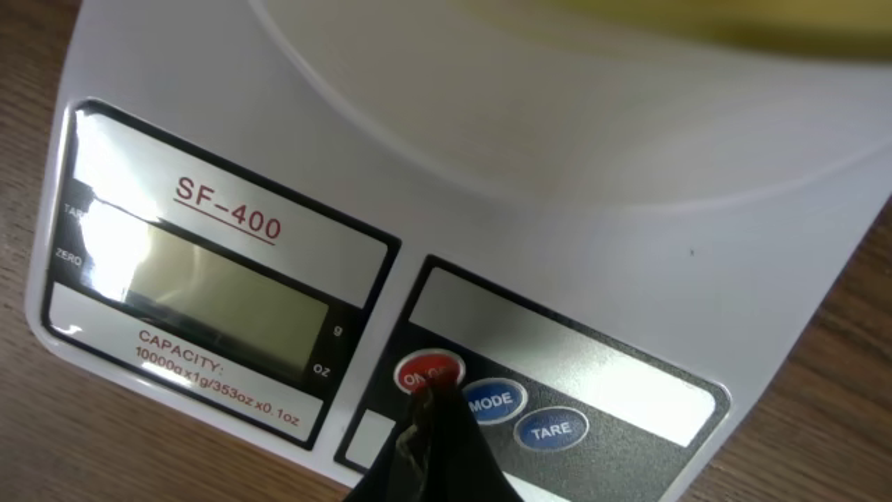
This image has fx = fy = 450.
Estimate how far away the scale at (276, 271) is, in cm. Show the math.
Actual size ≈ 16.0 cm
Edges: (40, 212), (820, 299)
Apparent size = √((820 − 40)² + (299 − 212)²) = 785 px
Depth = focal length × actual size ÷ apparent size = 450 × 16.0 ÷ 785 = 9.2 cm
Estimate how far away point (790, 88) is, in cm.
6.8
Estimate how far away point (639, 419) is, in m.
0.09
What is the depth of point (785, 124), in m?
0.07
